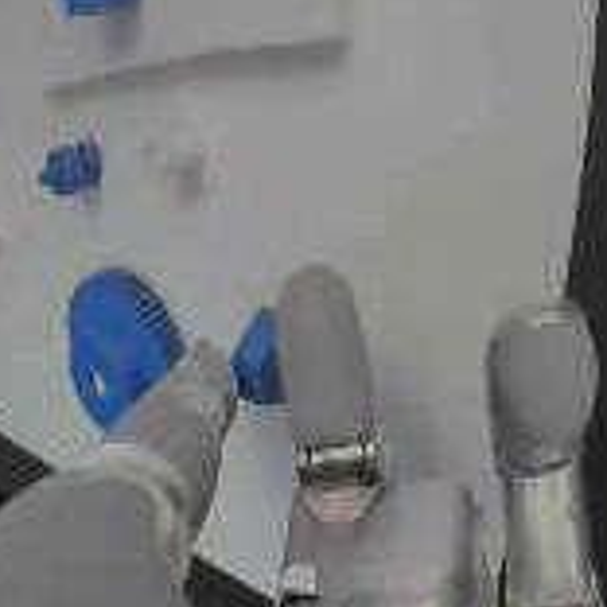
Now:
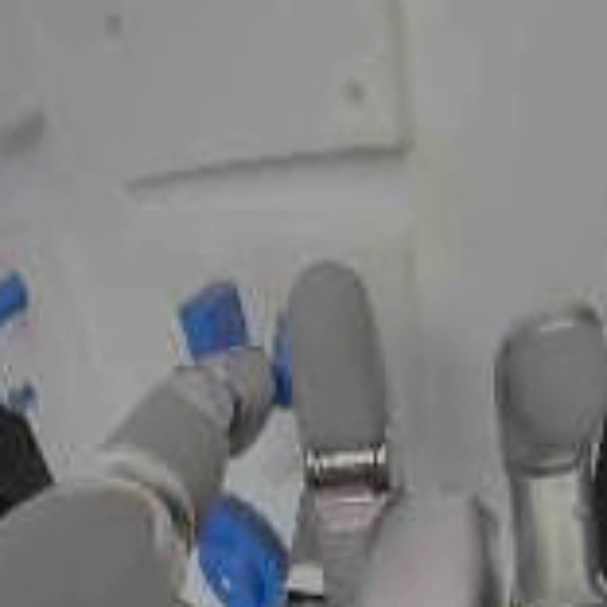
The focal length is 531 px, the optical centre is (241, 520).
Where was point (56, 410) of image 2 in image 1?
out of view
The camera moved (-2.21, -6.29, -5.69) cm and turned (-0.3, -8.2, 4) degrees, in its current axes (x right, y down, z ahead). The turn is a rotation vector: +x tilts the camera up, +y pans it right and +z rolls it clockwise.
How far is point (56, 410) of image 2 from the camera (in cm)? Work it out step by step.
In image 1: out of view, so can't triangulate
Depth by eye ≈ 30.7 cm
